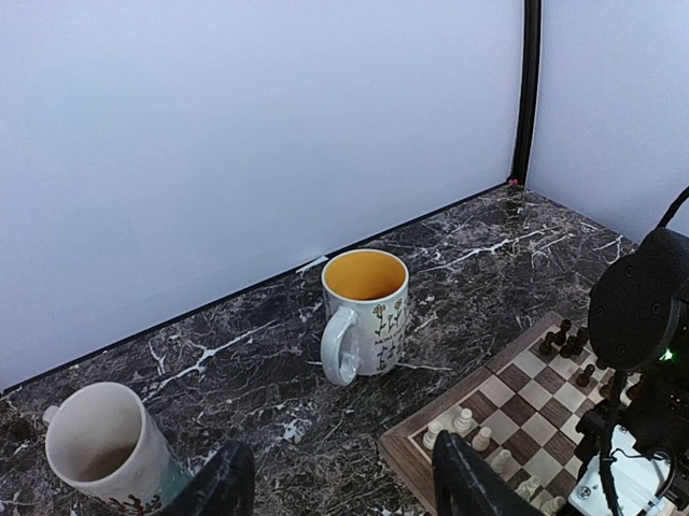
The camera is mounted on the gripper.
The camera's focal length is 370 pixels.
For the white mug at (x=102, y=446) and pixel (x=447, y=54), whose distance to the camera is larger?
Pixel (x=447, y=54).
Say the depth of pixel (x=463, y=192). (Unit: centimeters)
Approximately 77.3 centimeters.
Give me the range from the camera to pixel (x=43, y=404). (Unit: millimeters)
Approximately 371 millimeters.
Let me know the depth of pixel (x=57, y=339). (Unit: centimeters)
Approximately 42.5 centimeters.
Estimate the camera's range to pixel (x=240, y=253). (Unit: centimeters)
Approximately 54.4 centimeters.
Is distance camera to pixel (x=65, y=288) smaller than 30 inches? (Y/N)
Y.
